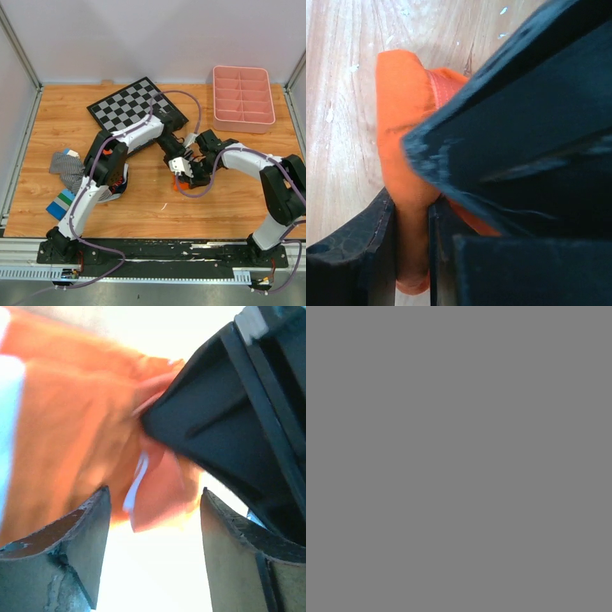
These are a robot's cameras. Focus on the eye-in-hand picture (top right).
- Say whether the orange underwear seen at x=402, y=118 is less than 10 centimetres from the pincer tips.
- Yep.
